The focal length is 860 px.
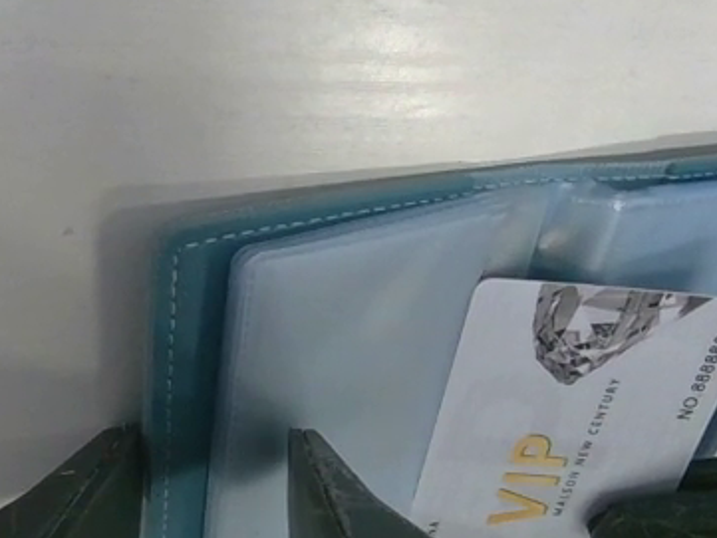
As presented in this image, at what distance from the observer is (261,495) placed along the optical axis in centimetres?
15.5

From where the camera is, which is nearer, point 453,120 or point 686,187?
point 453,120

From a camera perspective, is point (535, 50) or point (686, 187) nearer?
point (535, 50)

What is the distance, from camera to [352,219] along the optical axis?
14.1cm

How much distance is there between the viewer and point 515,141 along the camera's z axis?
15.5cm

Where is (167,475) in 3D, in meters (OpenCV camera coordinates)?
(-0.033, 0.036, 0.145)

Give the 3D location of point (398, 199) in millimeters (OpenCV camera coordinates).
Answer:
(6, -11, 145)

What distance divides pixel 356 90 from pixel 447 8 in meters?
0.018

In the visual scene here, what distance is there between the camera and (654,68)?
0.537 feet

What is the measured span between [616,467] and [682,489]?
22mm

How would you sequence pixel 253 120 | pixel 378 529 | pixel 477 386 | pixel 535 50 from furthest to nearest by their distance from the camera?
pixel 477 386, pixel 535 50, pixel 253 120, pixel 378 529

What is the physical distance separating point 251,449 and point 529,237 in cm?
6.2

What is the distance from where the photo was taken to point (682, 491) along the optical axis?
7.86 inches

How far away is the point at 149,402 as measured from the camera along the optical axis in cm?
13.7

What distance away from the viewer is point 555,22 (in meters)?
0.146

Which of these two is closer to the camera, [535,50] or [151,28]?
[151,28]

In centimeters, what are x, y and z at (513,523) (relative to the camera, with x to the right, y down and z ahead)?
(3.3, 5.6, 18.9)

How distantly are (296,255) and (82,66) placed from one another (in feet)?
0.139

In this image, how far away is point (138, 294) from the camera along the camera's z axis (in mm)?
131

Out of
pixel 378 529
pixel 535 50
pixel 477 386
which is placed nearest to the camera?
pixel 378 529

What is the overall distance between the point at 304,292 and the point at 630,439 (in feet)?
0.287

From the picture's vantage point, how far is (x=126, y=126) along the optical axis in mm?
116
